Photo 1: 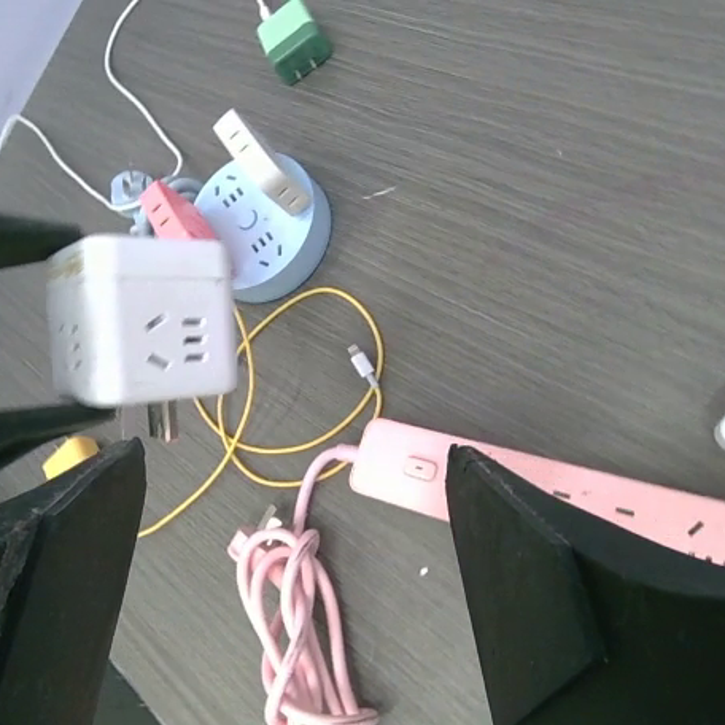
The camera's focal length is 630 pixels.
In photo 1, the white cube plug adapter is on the left.
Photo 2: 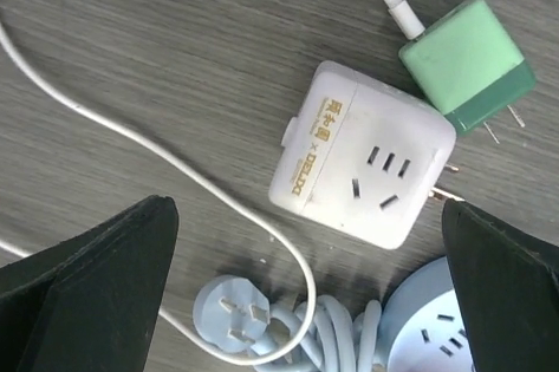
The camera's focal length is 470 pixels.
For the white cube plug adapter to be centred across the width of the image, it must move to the left.
